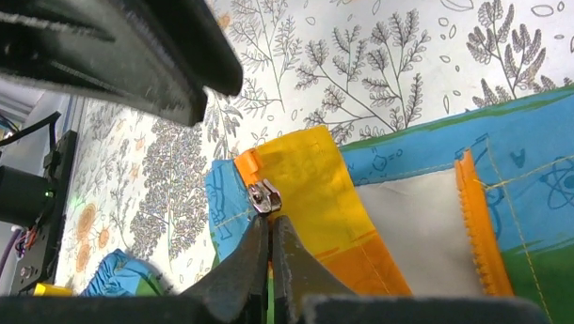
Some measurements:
1. Not the pixel distance, the real one: how far is point 26,224 from point 501,249? Spell it out.
Fifty centimetres
2. Not the pixel distance, the real one: how far is point 447,263 from point 238,80? Spell it out.
Ten centimetres
3. Not the pixel distance, the real one: how far is point 173,196 from point 301,83? Spell it out.
Thirteen centimetres
4. camera to point 427,176 distance pls
Spell it out.
Seventeen centimetres
5. the camera and point 447,263 more than 7 centimetres apart? Return a boolean.
True
6. i need the depth for point 501,249
Spell it out.
Fourteen centimetres
7. Which one is closer to the lens, point 26,224 or point 301,83, in this image?
Point 301,83
8. Is point 238,80 nearer the camera than point 173,196, or is it the reverse?
Point 238,80
